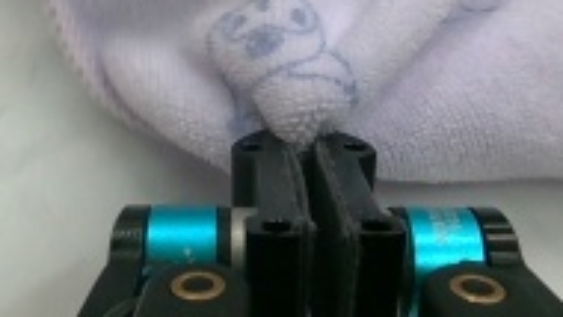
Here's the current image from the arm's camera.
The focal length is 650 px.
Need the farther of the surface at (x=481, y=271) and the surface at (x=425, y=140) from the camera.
The surface at (x=425, y=140).

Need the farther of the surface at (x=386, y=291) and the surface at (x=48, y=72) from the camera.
The surface at (x=48, y=72).

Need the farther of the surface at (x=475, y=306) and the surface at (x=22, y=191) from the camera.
The surface at (x=22, y=191).

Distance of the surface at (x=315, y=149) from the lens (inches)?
3.8 inches.

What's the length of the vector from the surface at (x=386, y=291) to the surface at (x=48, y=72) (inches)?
3.5 inches.

